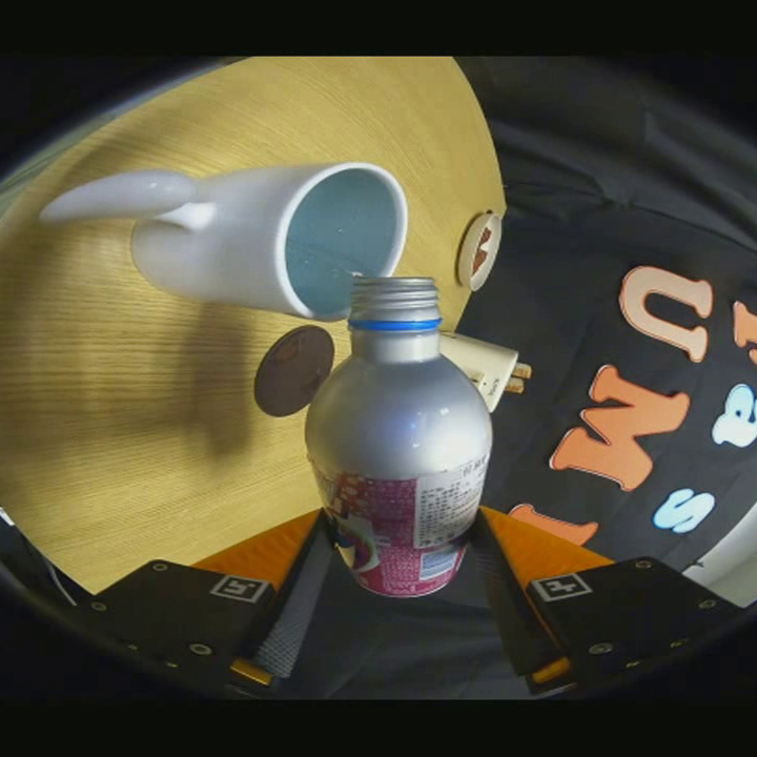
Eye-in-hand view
Query: will need to grip the bottle at pixel <399, 442>, how wide is it
In centimeters, please.
Result: About 6.4 cm.
Query: Checking: how far is the wooden table at pixel <110, 421> from my camera right now, in centimeters?
Result: About 13.2 cm.
Query: depth of the bottle at pixel <399, 442>
In centimeters, please.
Result: About 10.0 cm.
Query: Now find how far the dark round coaster at pixel <292, 370> is from the bottle at pixel <399, 442>. In centimeters, please.
Result: About 19.8 cm.
Query: Now find how far the wooden table at pixel <110, 421> is from the white cup at pixel <258, 241>. In centimeters, please.
Result: About 13.9 cm.
